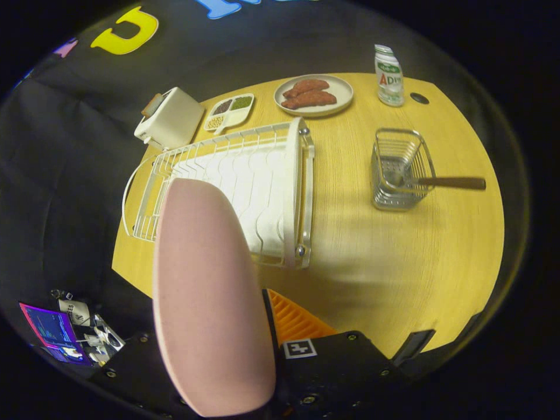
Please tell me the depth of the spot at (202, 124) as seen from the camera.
20.7 inches

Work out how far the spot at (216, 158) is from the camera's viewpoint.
17.1 inches

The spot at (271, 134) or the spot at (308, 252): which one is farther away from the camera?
the spot at (271, 134)

